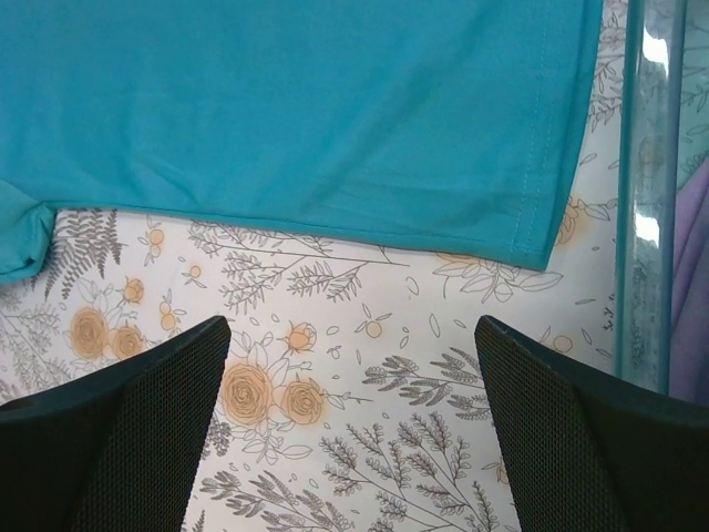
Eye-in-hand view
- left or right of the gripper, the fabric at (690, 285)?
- Right.
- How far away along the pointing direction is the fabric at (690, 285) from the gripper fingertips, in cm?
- 4 cm.
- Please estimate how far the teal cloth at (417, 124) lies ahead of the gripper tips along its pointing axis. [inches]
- 5 in.
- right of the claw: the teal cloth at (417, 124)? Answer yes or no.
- Yes.
